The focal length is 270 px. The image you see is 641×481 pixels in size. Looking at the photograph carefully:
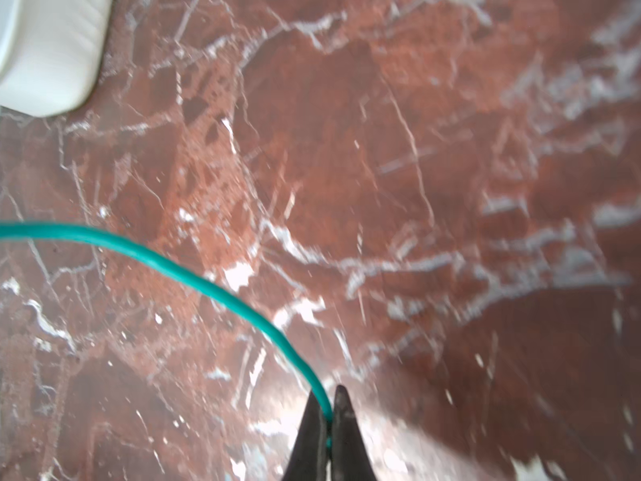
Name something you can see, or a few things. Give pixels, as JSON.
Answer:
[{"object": "long cable", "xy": [183, 273]}]

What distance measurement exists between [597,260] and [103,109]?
387 mm

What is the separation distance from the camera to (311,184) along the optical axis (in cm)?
15.3

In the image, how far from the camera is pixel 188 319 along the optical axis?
183 millimetres

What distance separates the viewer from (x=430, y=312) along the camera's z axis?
117mm

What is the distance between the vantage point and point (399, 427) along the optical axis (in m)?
0.116

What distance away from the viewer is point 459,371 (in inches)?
4.29

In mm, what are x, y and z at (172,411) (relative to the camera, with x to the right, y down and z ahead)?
(-97, 105, 178)

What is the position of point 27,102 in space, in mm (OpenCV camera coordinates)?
(-294, -130, 278)

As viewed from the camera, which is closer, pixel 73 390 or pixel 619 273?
pixel 619 273

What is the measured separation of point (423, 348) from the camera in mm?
116

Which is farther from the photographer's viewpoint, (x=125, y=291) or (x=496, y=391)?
(x=125, y=291)

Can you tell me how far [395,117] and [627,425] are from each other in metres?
0.139

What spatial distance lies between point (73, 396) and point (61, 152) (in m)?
0.241

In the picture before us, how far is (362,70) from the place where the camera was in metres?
0.148

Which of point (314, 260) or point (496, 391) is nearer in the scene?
point (496, 391)

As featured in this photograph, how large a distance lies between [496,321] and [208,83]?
0.761 ft

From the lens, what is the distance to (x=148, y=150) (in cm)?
23.1
